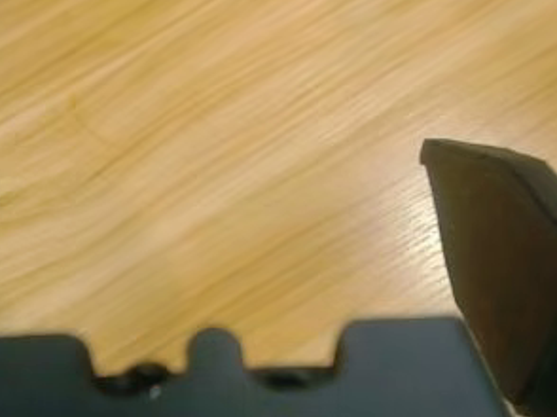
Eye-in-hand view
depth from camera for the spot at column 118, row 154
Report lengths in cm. Somewhere near 27 centimetres.
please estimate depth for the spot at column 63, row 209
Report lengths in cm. Somewhere near 26 centimetres.
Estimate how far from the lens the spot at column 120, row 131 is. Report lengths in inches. 11 inches, roughly.
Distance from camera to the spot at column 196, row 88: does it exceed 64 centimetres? no
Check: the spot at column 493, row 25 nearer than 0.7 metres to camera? yes
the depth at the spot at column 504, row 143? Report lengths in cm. I'd say 28 centimetres.
